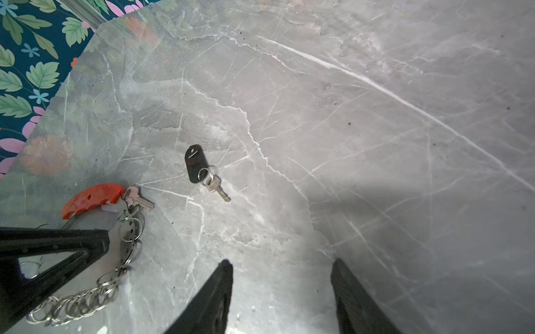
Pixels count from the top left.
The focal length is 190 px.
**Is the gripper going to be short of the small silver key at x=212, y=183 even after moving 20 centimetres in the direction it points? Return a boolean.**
false

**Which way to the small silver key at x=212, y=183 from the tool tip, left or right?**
left

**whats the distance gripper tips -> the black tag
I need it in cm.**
about 15.4 centimetres

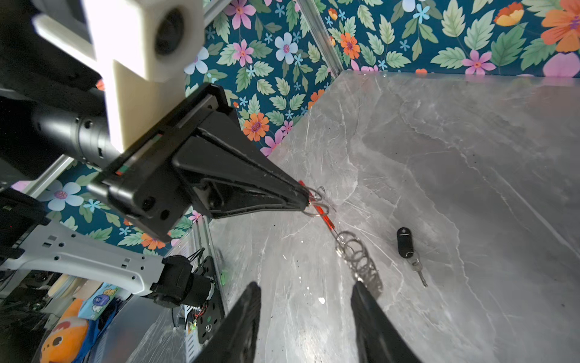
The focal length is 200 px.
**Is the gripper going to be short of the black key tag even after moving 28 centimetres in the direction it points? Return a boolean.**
false

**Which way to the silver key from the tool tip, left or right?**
right

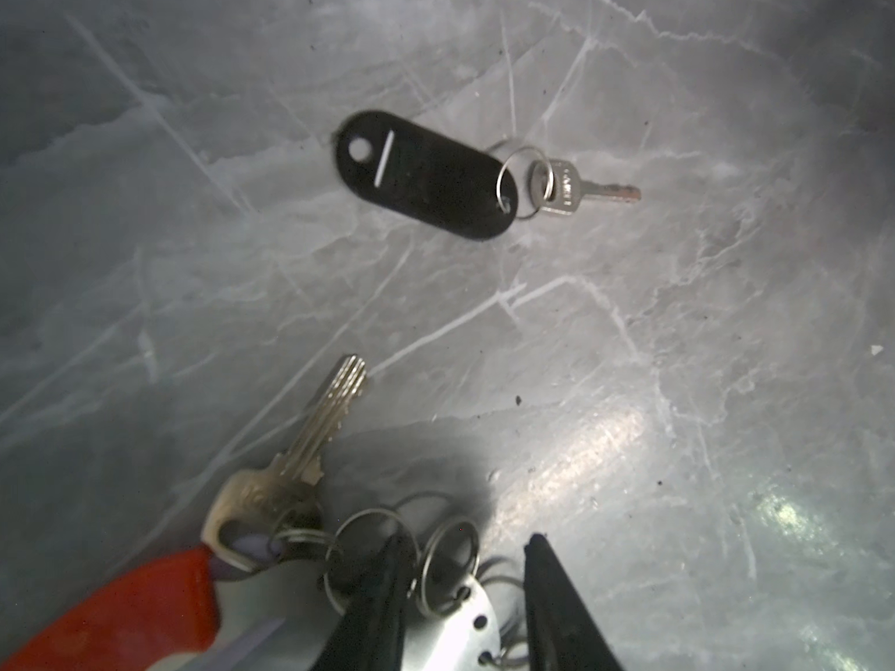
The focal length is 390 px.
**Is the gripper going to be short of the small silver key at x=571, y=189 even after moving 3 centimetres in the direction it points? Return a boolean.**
true

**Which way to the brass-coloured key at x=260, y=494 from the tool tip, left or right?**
left

